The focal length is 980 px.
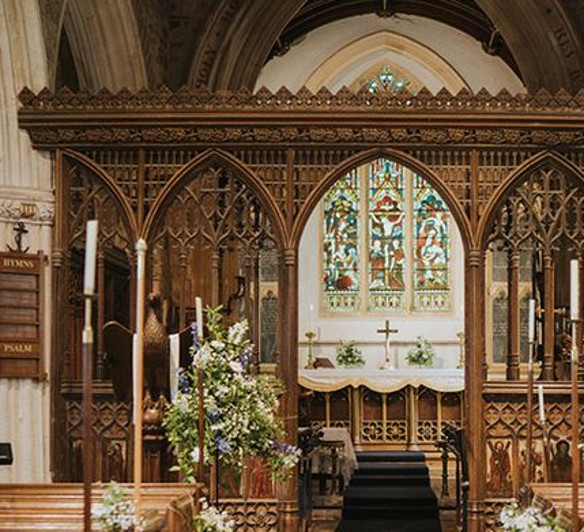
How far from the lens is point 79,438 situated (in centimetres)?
768

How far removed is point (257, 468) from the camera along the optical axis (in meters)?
7.41

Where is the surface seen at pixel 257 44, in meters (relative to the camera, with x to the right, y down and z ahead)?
(-0.41, -2.76, 12.59)

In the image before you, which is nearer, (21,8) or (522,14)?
(21,8)

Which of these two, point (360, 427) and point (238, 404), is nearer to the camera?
point (238, 404)

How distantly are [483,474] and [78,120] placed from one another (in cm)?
415

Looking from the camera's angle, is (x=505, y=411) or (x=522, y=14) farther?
(x=522, y=14)

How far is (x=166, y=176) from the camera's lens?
7881 mm

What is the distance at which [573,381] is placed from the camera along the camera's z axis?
3.39 m

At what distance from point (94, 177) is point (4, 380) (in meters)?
1.72

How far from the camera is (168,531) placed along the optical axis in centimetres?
411

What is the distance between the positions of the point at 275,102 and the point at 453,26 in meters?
10.5

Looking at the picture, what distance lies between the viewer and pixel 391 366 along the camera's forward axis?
15903 millimetres

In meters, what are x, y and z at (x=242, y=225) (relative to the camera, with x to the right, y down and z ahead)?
(-0.39, -0.32, 7.95)

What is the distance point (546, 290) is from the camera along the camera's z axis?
7744mm

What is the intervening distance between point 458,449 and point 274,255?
344 inches

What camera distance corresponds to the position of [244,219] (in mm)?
7937

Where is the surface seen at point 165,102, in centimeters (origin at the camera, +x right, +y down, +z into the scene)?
(-98, -126, 784)

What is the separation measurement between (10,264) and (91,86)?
12.7 ft

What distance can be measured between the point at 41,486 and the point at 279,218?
3.18 metres

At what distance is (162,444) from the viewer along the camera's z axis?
724cm

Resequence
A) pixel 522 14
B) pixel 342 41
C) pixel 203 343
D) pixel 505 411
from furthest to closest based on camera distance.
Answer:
pixel 342 41 → pixel 522 14 → pixel 505 411 → pixel 203 343

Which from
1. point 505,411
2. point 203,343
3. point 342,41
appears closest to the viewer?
point 203,343
